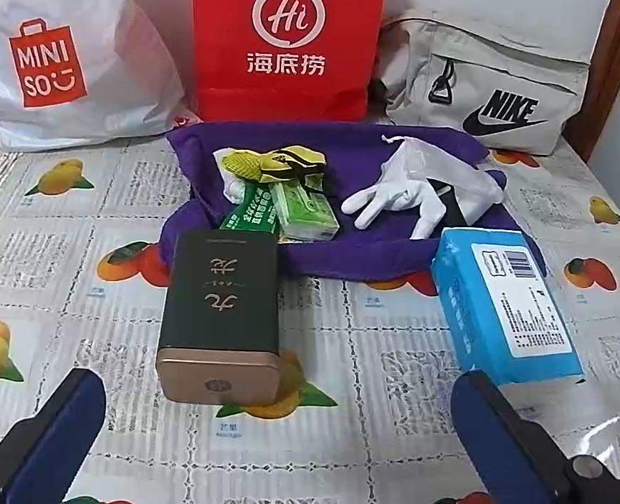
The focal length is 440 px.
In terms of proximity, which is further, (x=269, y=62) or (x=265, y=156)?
(x=269, y=62)

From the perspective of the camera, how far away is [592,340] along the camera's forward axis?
38.6 cm

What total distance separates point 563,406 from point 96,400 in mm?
376

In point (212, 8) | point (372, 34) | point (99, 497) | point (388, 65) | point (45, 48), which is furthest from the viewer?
point (388, 65)

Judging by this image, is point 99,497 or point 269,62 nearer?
point 99,497

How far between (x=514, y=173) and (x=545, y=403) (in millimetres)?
366

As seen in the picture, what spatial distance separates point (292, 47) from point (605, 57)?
2.013 feet

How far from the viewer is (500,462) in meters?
0.083

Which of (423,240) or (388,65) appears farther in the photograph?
(388,65)

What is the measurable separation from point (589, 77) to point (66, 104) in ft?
2.917

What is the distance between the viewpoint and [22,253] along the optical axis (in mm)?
371

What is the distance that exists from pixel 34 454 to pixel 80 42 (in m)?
0.439

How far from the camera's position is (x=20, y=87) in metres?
0.403

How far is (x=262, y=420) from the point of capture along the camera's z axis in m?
0.300

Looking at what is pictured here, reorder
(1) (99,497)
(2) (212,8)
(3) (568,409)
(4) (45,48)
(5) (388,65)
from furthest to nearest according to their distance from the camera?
(5) (388,65)
(2) (212,8)
(4) (45,48)
(3) (568,409)
(1) (99,497)

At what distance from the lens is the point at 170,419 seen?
288mm

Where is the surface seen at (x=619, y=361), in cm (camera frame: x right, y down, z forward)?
(32.8, 11.4, 36.9)

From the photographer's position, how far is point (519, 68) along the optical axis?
543 millimetres

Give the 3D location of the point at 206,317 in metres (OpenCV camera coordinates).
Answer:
(-0.068, 0.044, 0.282)

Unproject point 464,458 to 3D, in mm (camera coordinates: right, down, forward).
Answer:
(119, 155, 293)

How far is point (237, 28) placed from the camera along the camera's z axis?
1.558ft

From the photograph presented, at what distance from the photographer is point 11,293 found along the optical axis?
1.101 ft

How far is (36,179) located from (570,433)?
62.1cm
